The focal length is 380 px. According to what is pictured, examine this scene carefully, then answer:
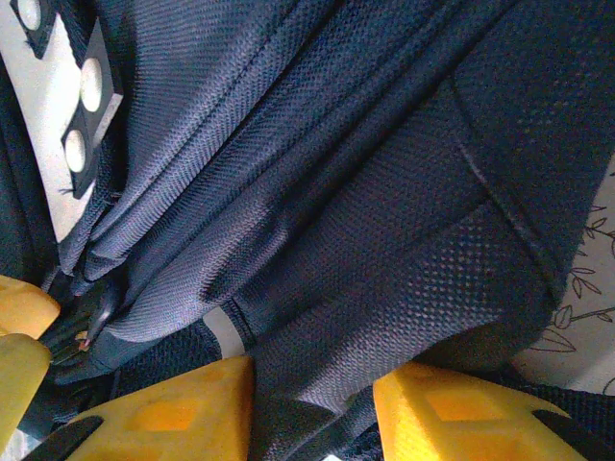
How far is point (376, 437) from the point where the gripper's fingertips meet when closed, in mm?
24

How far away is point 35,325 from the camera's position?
0.465 ft

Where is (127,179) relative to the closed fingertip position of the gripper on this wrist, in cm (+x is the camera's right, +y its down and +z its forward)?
(-5.3, -5.0, 1.2)

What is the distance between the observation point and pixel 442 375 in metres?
0.076

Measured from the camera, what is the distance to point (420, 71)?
67mm

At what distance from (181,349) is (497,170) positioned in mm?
105

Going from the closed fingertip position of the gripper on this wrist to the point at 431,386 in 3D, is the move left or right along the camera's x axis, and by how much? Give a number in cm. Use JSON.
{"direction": "right", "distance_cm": 2.2}

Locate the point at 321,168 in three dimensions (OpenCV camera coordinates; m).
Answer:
(0.002, -0.013, 0.078)

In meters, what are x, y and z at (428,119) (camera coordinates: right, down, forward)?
(0.021, -0.020, 0.068)

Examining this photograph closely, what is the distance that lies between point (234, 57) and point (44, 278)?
5.69 inches

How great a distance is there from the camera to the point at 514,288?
6.4cm

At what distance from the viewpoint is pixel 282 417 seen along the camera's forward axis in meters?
0.080

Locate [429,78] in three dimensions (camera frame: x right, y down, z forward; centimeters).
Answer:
(2.1, -2.7, 6.7)

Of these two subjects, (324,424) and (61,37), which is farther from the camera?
(61,37)

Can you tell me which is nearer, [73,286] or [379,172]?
[379,172]

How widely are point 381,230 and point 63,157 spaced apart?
12.1 centimetres

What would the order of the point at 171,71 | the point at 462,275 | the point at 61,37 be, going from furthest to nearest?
1. the point at 61,37
2. the point at 171,71
3. the point at 462,275

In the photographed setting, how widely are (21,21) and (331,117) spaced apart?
0.142 m

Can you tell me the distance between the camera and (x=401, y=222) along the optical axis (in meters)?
0.068

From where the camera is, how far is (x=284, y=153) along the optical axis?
77mm

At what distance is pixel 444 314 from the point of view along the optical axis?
2.52 inches

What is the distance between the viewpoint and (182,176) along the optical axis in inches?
3.51

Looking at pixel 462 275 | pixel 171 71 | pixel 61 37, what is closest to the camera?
pixel 462 275

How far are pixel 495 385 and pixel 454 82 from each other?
0.057 m

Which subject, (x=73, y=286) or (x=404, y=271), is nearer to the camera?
(x=404, y=271)

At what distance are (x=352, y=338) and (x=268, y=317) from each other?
28mm

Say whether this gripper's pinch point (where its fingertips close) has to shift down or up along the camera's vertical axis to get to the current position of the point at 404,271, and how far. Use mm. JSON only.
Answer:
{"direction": "up", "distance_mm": 28}
